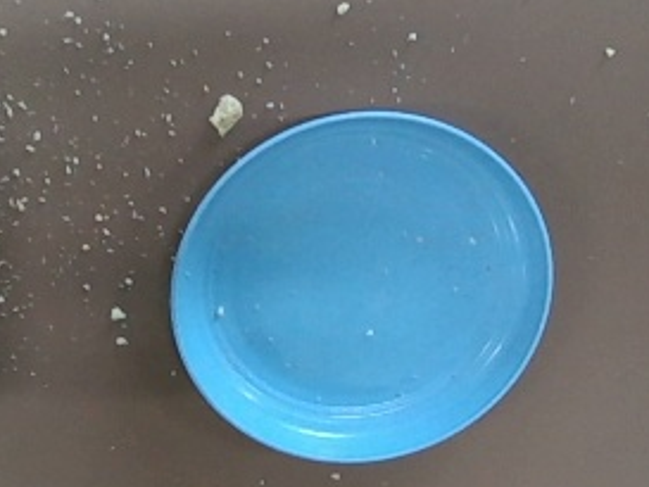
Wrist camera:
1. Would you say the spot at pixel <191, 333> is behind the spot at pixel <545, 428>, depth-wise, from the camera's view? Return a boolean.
False
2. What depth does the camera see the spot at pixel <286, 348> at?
50 cm.
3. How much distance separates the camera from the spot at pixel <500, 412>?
54 cm.
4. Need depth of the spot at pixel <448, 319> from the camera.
50 cm.
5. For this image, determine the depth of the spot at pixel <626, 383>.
54 cm.
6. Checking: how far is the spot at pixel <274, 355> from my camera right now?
50 cm.
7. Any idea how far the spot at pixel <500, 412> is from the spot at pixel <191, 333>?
19 cm.
